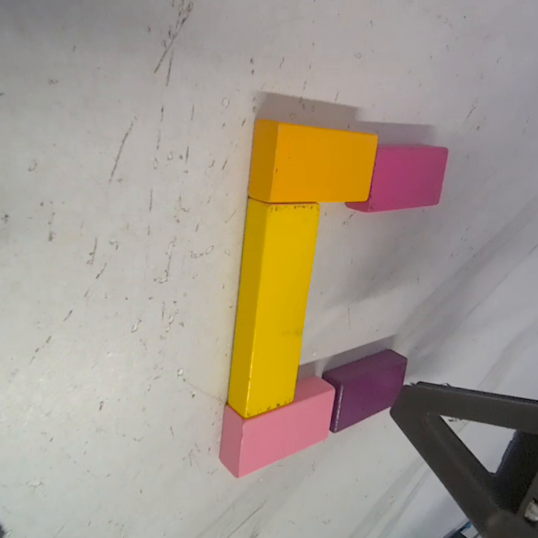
How wide does the long yellow block at (281, 227) measure? Use cm. 3.2 cm
For the log: distance between the purple block at (367, 383) and the long yellow block at (281, 227)? Use cm. 11.8 cm
Roughly how long would you say the long yellow block at (281, 227) is? Use cm. 9.0 cm
Give the depth of the pink block at (262, 439) relative to the camera. Use cm. 22.5 cm
So how far away from us is the long yellow block at (281, 227) in this picture? Use cm. 19.7 cm
From where this photo was taken, how far away is the purple block at (367, 383)? Use cm. 27.0 cm
